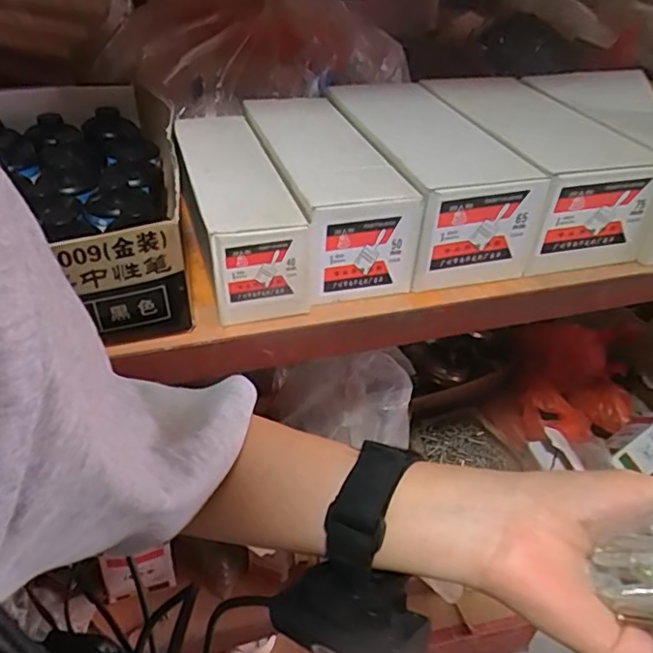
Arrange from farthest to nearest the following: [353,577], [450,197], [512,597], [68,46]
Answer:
1. [68,46]
2. [450,197]
3. [353,577]
4. [512,597]

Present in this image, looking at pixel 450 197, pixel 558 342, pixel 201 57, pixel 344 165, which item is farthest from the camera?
pixel 558 342

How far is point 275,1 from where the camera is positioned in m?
0.547

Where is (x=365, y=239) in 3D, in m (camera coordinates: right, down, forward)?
(0.026, -0.058, 0.385)

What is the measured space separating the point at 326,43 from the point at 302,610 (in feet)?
1.561

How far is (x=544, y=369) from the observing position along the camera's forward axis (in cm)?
81.2

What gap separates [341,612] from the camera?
248 mm

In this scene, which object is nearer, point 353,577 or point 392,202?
point 353,577

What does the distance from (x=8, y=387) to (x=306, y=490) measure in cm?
16.1

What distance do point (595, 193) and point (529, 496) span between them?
269 mm

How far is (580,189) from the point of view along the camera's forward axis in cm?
41.0

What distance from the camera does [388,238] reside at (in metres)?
0.390

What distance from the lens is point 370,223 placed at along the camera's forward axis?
375 mm

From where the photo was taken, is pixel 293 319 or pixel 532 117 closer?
pixel 293 319

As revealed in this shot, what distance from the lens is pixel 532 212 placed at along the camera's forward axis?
41.1cm

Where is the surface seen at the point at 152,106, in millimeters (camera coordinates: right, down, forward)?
(-151, -192, 499)

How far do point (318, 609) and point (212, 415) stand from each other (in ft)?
0.327

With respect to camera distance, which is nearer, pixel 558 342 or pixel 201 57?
pixel 201 57

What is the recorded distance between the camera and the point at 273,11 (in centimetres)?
55.3

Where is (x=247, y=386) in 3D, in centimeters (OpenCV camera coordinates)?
(-4.3, 3.2, 31.1)

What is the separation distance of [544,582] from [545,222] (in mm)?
277

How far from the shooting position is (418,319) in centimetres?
38.7

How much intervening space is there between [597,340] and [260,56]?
575 mm
